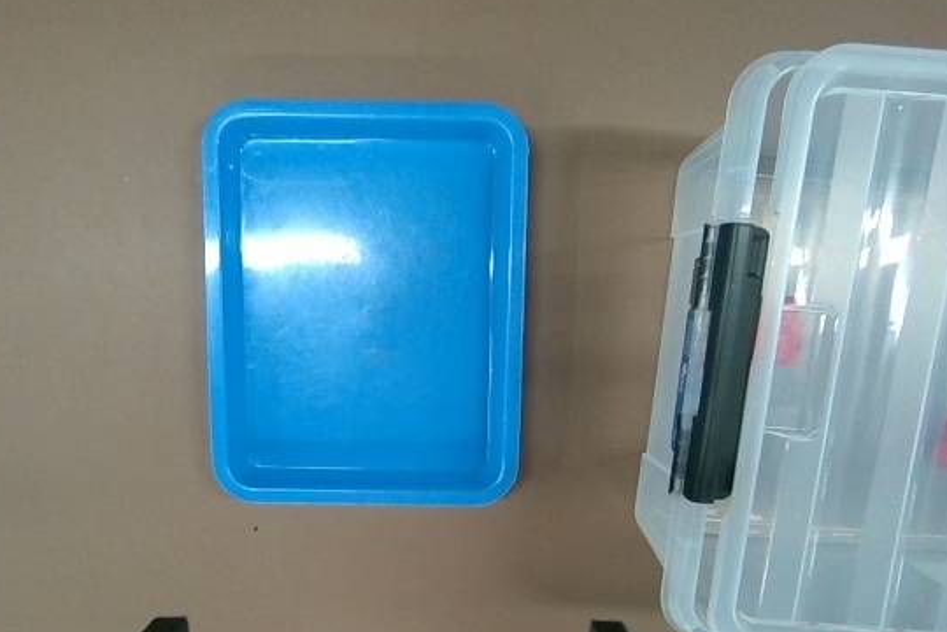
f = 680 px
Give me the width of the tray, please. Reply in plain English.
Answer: 26.4cm wide.
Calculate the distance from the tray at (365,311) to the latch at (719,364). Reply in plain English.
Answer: It comes to 29.6cm.
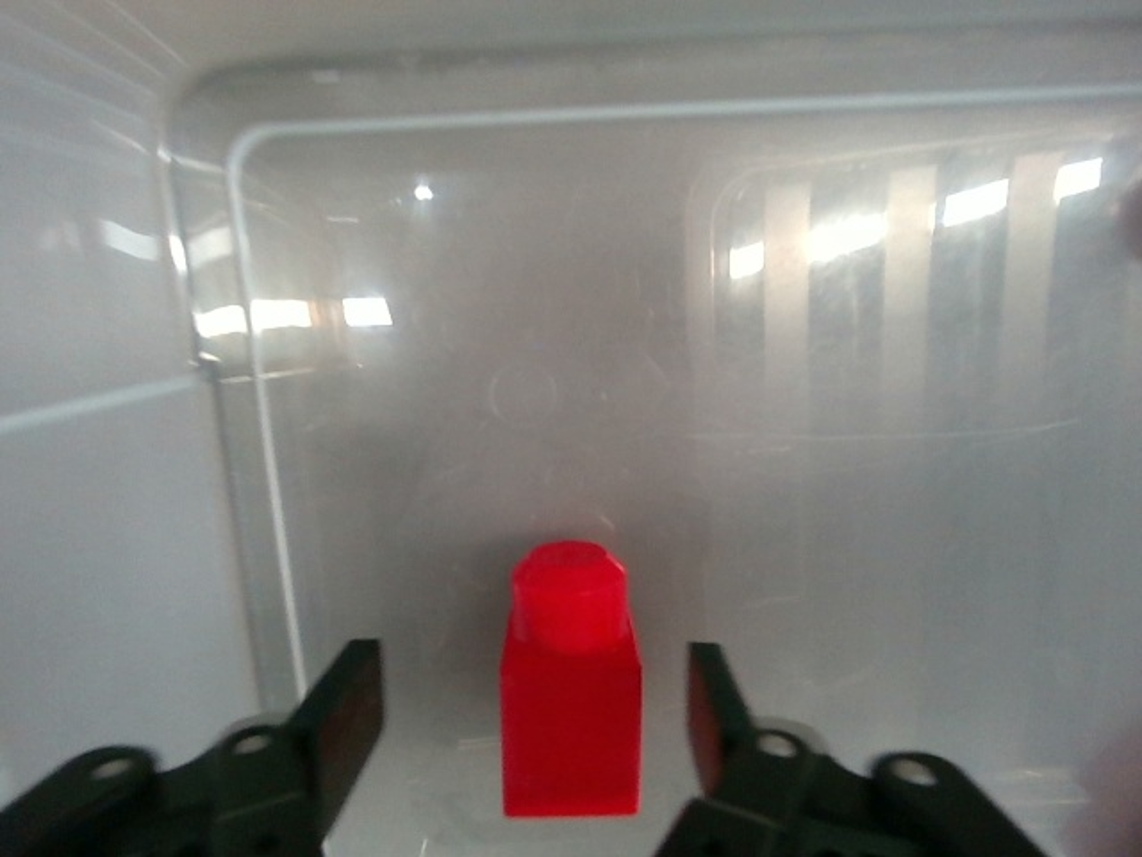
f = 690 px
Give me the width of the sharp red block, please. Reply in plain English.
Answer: 3.1cm wide.
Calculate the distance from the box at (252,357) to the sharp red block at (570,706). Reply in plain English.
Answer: It comes to 11.4cm.
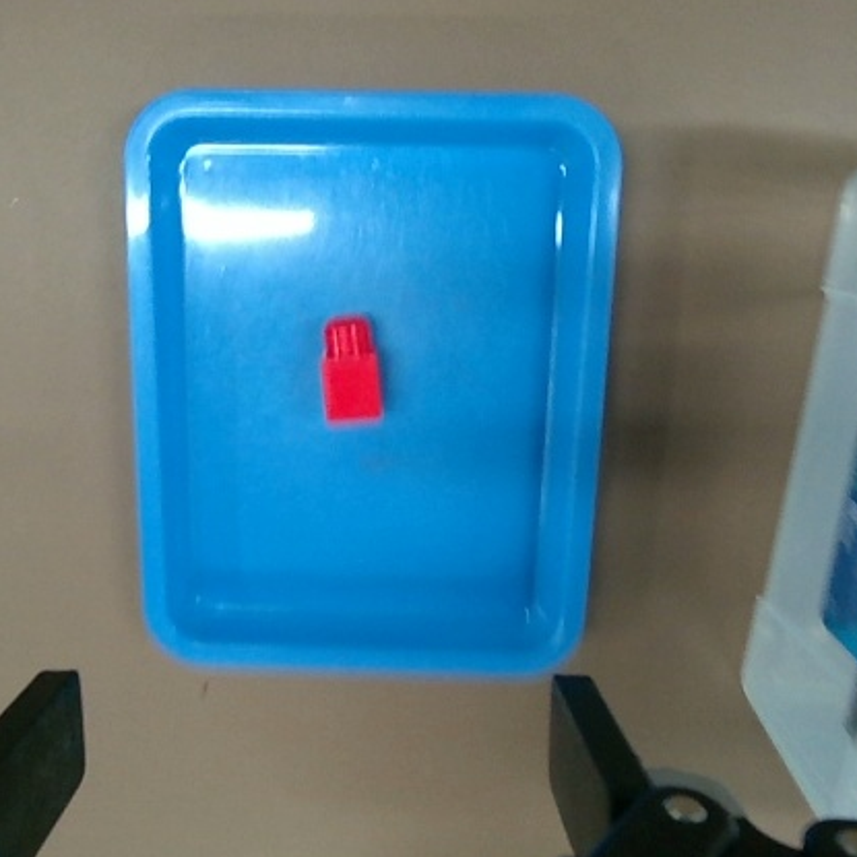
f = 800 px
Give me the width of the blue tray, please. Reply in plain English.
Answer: 26.7cm wide.
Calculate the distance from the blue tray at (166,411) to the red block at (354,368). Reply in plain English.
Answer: It comes to 11.4cm.
